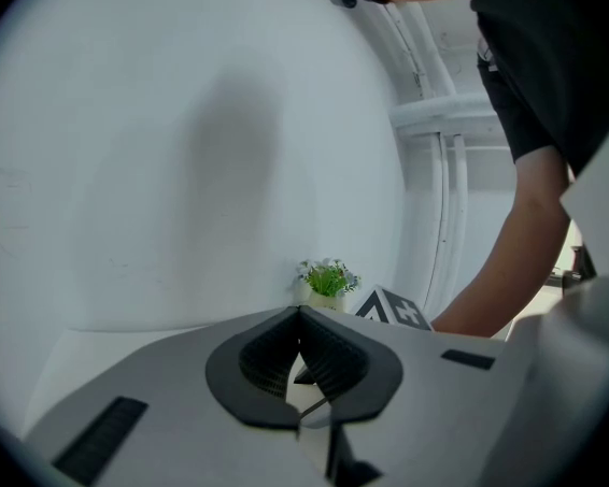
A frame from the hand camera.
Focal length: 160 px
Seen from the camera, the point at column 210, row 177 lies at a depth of 12in.
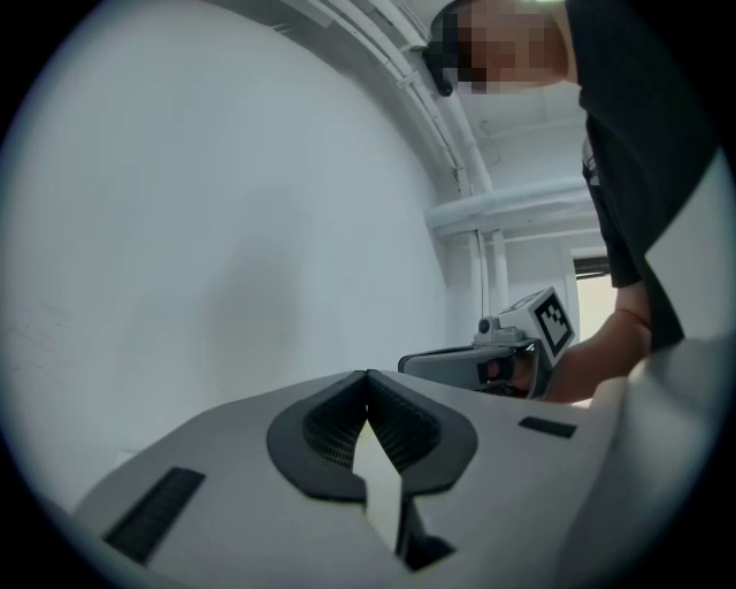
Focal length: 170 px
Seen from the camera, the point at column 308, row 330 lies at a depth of 21in.
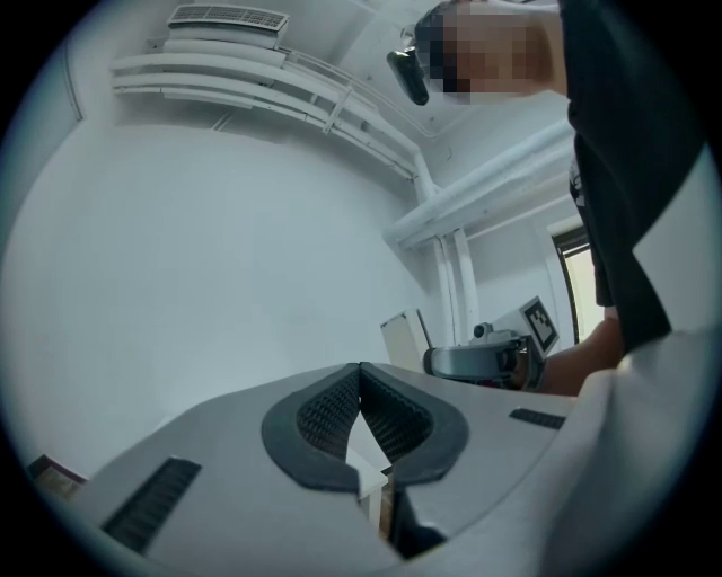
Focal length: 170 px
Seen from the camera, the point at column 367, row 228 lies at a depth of 55in.
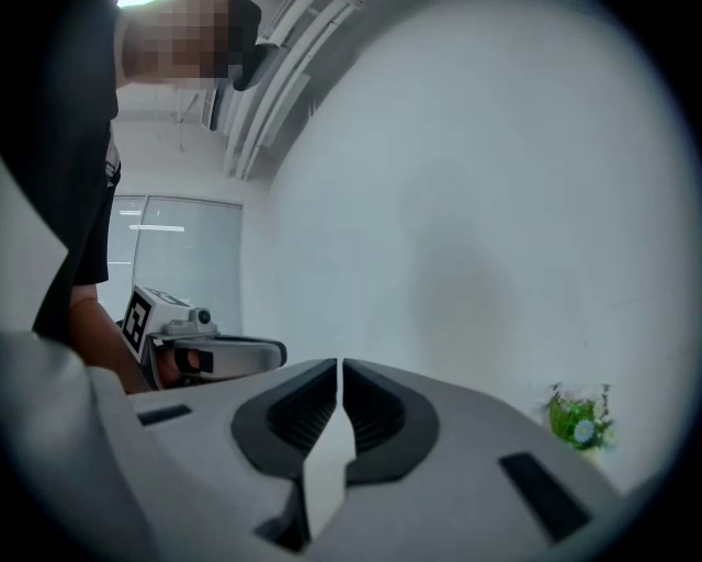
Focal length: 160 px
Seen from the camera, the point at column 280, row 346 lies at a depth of 6in.
